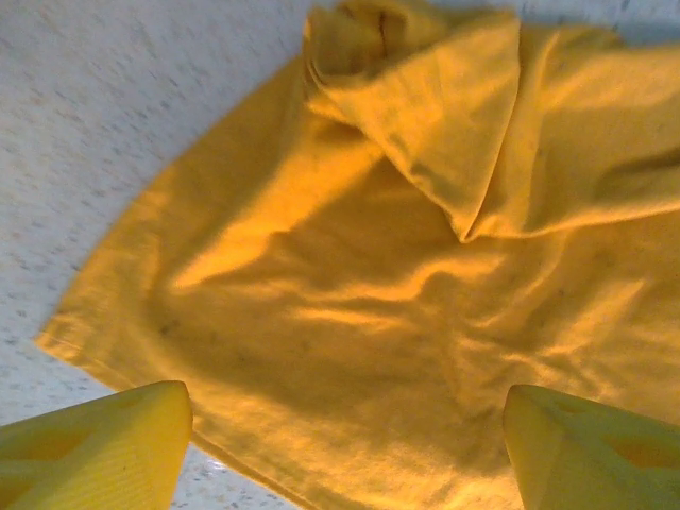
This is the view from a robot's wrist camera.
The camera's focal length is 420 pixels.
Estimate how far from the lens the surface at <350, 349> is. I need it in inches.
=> 7
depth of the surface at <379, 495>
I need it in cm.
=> 19
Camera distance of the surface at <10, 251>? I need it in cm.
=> 21
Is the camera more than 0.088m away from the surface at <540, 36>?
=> yes
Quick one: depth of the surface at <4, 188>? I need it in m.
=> 0.21
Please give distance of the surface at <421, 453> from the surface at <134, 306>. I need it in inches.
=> 6
